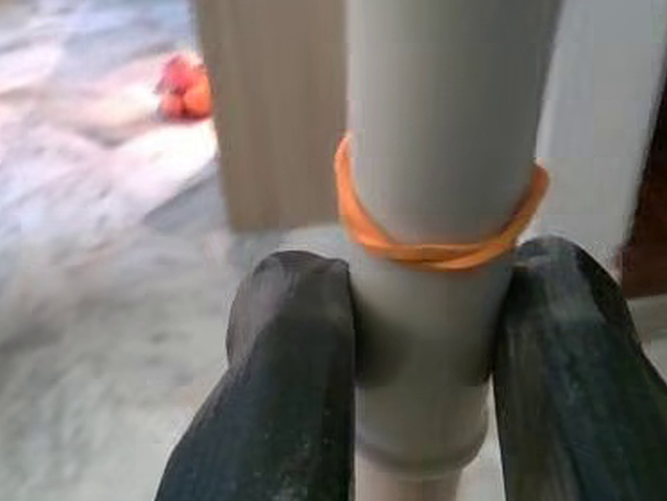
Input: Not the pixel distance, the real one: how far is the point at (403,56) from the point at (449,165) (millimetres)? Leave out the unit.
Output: 11
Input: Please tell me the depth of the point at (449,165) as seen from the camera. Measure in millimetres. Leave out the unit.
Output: 70
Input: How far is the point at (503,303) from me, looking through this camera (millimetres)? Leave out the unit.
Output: 87
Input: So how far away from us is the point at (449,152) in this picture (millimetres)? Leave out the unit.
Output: 69
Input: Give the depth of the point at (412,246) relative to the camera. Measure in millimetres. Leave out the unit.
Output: 77
